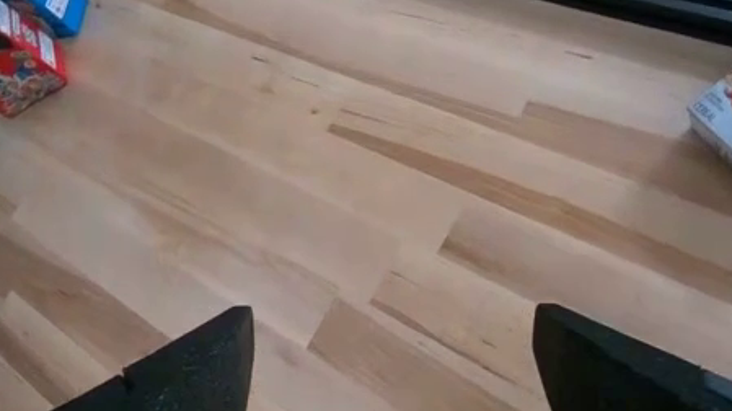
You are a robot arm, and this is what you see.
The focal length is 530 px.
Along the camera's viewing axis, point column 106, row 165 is 43.1 cm out.
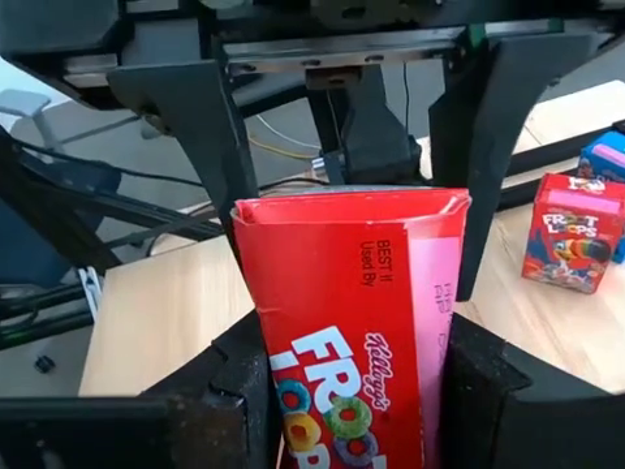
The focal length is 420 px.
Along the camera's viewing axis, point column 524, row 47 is 11.0 cm out.
